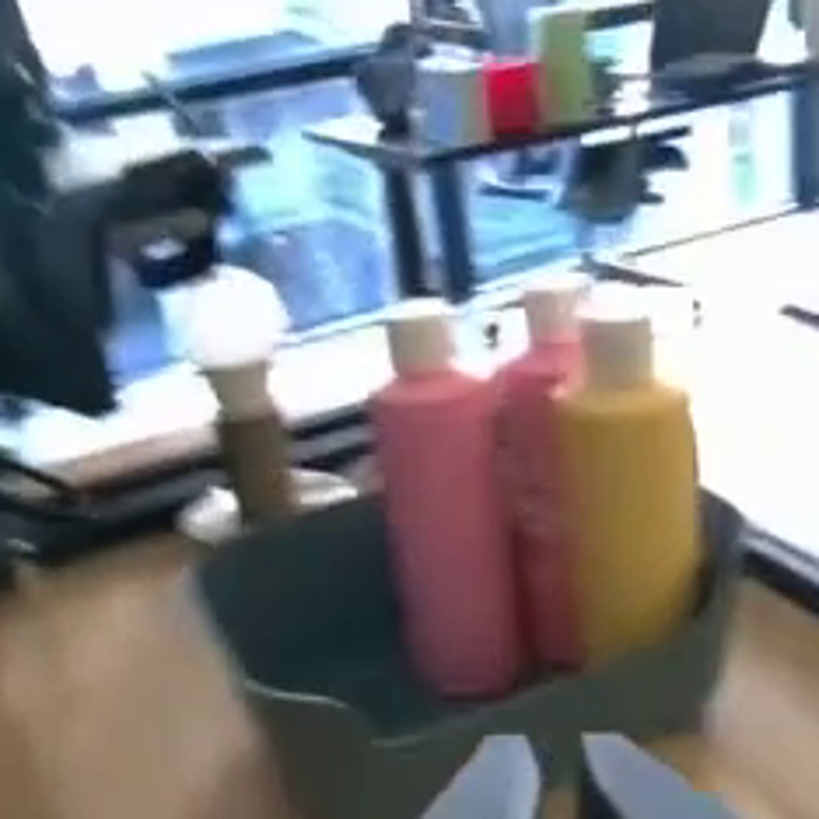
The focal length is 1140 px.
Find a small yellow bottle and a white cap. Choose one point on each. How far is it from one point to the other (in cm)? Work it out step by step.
Small yellow bottle: pixel (624, 411), depth ≈ 38.6 cm
White cap: pixel (421, 320), depth ≈ 41.8 cm
Offset across the image ≈ 8.0 cm
Depth offset = 41.8 - 38.6 = 3.2 cm
Distance = √(offset across the image² + depth offset²) = √(8.0² + 3.2²) = 8.6 cm
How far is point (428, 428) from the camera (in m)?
0.43
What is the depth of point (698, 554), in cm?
43.1
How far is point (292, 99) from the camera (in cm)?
331.3
